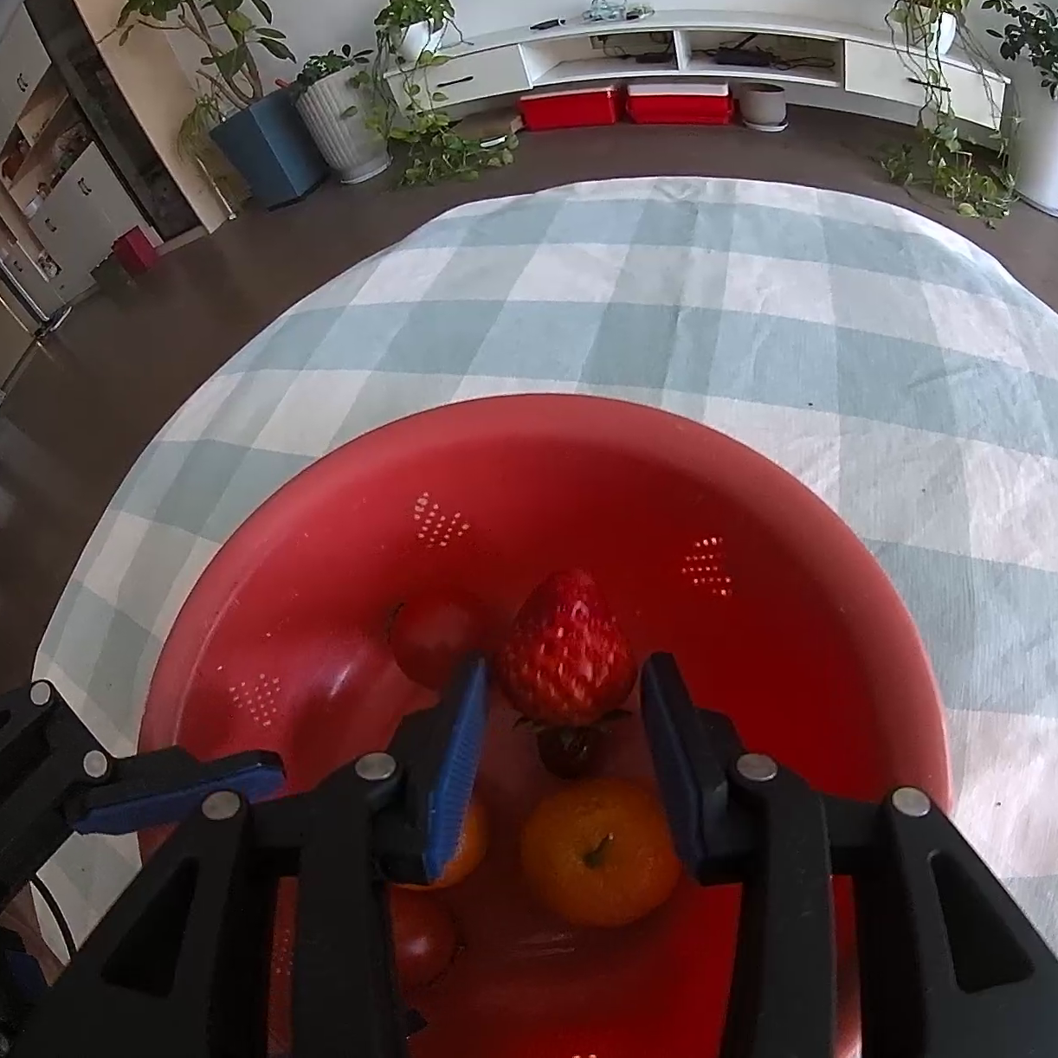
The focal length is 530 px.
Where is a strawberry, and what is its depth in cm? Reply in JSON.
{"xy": [567, 665], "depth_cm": 11.0}
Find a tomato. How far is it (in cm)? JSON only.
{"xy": [432, 629], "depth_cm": 14.6}
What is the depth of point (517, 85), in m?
1.26
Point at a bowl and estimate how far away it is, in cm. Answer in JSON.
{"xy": [721, 563], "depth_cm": 12.9}
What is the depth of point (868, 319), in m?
0.20
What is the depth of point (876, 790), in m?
0.08
